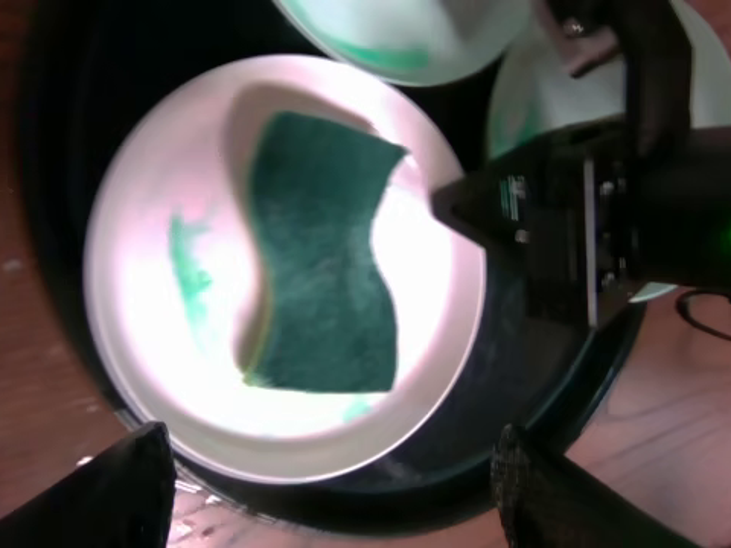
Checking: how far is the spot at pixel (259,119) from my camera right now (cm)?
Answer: I'd estimate 20.9 cm.
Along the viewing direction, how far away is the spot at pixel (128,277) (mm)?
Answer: I'd estimate 190 mm.
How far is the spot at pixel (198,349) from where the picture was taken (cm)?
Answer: 20.7 cm.
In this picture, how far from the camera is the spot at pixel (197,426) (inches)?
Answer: 7.9 in.
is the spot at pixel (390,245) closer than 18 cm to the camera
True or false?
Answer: False
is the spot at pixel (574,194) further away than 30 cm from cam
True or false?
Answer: False
